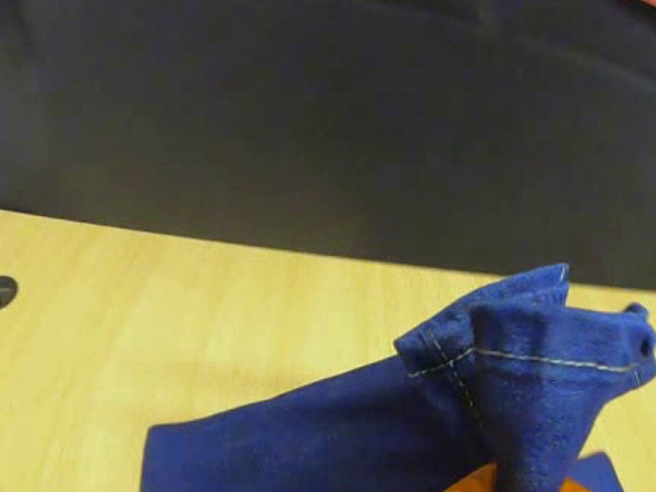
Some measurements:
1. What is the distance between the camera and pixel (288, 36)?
38.5 centimeters
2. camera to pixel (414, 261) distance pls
57.8 centimeters
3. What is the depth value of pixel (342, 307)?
51.4 centimeters
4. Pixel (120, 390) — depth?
39.4 centimeters
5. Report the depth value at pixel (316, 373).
43.3 centimeters
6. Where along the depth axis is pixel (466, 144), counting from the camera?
44.5 centimeters
